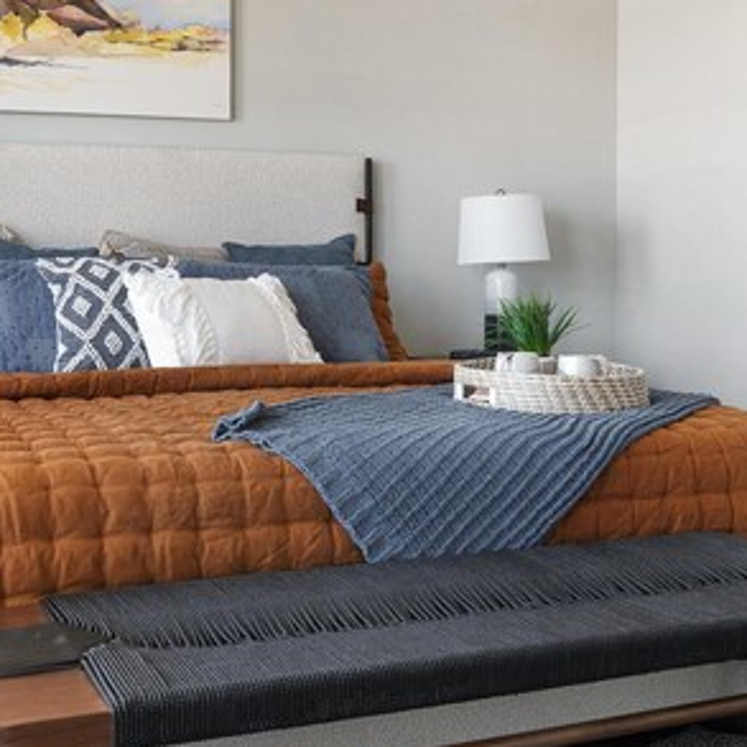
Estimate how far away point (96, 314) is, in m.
3.215
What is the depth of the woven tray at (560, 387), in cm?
249.8
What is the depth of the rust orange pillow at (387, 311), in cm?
399.4
